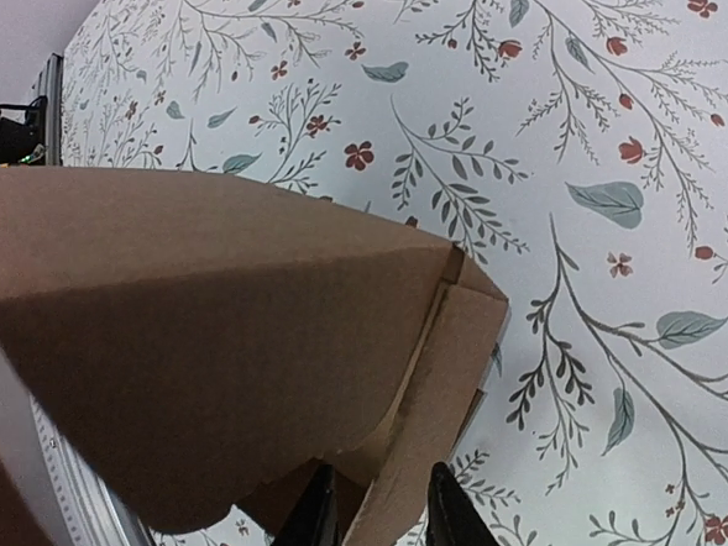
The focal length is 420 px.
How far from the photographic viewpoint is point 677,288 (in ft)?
0.438

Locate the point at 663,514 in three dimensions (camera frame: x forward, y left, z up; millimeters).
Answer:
(121, -120, -99)

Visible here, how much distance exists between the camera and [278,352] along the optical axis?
6.7 cm

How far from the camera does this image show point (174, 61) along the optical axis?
0.304m

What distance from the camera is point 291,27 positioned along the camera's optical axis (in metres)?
0.245

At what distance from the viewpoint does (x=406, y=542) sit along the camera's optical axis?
0.168 meters

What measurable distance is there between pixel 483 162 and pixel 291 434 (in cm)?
14.5

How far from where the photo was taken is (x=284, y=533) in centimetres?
6.5

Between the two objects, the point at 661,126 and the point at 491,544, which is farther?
the point at 661,126

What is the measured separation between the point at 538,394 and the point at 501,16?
182mm

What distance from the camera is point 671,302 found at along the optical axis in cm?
13.4

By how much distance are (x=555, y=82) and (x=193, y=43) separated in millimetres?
284

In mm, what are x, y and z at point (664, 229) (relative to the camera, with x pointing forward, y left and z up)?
(139, -120, 17)

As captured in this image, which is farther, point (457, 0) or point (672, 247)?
point (457, 0)

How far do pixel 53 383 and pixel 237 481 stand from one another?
4.1cm

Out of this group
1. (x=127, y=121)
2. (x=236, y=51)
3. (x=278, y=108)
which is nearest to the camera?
(x=278, y=108)

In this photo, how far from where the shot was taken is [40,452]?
34.4cm

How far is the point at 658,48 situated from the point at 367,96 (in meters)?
0.150

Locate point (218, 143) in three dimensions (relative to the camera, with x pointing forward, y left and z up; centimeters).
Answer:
(25.6, 9.6, 8.4)

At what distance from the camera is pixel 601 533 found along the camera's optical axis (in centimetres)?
13.2

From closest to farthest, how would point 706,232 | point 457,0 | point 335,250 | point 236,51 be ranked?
1. point 335,250
2. point 706,232
3. point 457,0
4. point 236,51

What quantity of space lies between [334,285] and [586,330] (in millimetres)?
122

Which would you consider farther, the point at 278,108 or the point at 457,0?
the point at 278,108
